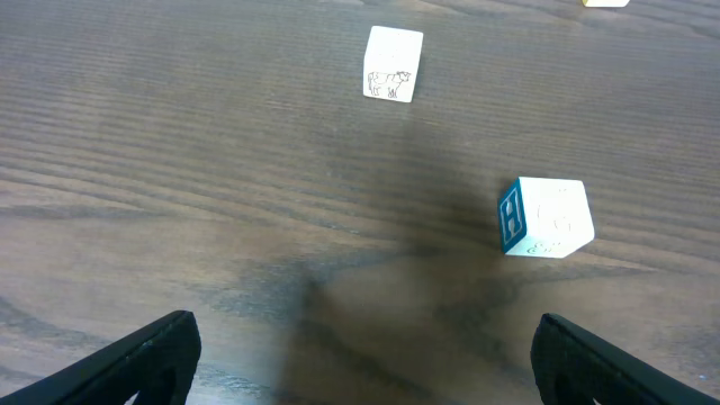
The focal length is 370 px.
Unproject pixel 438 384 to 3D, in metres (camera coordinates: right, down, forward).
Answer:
(0.034, 0.082, 0.164)

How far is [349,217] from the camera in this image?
0.642ft

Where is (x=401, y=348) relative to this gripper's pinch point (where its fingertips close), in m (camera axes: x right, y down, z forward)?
(0.019, 0.034, 0.075)

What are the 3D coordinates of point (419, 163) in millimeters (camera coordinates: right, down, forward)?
(33, -23, 210)

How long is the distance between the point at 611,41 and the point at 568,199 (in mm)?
169

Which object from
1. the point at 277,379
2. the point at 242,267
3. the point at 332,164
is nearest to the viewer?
the point at 277,379

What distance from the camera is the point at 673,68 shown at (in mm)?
250

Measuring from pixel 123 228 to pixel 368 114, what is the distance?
0.492 feet

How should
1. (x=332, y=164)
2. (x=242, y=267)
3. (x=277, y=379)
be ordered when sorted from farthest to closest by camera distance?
(x=332, y=164) > (x=242, y=267) > (x=277, y=379)

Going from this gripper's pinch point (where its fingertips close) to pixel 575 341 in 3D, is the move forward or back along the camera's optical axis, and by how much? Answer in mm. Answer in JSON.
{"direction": "back", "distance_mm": 18}

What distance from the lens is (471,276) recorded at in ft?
0.605

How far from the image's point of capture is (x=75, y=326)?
170 mm

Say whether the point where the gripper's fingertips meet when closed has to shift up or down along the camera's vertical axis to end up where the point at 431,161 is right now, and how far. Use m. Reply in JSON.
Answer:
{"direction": "up", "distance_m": 0.058}

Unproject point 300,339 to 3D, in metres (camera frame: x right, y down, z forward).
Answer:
(-0.029, 0.064, 0.171)

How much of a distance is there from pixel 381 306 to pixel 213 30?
21.6 centimetres

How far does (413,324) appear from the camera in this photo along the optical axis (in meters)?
0.174

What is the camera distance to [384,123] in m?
0.221

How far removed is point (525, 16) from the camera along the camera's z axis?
0.266 metres

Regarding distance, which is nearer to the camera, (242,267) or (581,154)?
(242,267)

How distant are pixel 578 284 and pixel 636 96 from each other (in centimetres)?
14.2

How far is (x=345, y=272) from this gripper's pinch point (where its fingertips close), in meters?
0.089

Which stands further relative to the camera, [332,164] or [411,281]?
[332,164]

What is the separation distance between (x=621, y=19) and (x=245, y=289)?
32.1cm

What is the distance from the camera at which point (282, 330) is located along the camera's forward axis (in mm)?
172

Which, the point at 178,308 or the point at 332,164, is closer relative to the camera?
the point at 178,308

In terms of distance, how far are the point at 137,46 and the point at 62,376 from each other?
248 mm

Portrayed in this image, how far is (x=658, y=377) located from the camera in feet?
0.203
